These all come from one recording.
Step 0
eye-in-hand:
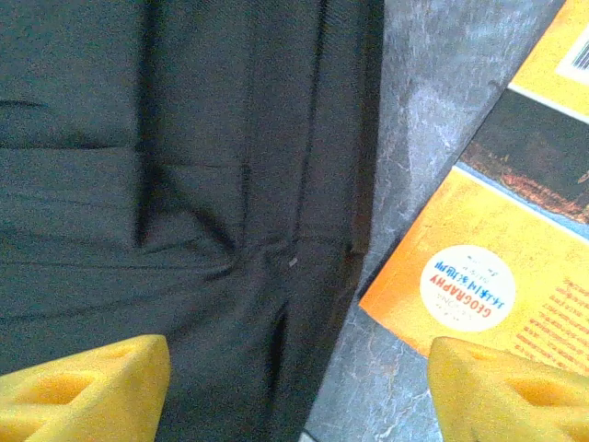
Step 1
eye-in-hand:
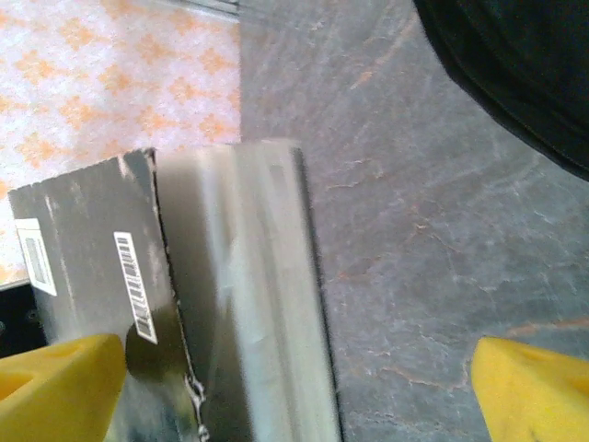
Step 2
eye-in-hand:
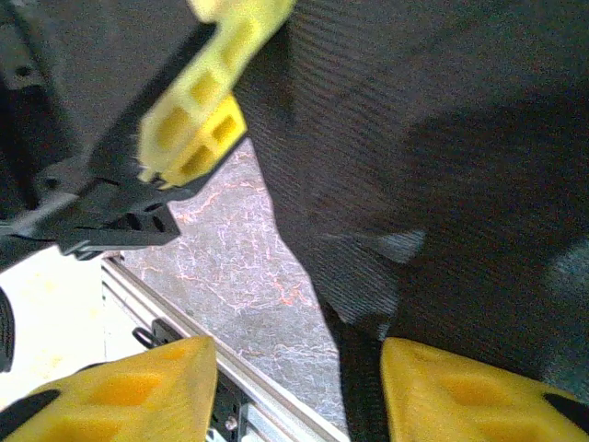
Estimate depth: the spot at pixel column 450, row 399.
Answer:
about 2.5 in
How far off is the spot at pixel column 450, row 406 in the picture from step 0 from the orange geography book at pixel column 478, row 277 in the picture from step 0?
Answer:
about 5.5 in
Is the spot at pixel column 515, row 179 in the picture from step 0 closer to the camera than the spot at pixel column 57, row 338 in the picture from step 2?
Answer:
yep
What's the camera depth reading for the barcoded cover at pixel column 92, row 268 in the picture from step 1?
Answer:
about 3.9 in
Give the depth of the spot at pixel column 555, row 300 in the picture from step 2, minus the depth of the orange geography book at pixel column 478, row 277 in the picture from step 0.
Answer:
-5.3 in
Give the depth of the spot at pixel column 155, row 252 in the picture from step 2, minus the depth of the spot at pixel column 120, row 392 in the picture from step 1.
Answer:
15.0 in
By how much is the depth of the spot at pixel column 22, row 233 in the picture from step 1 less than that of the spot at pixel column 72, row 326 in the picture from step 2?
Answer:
19.2 in
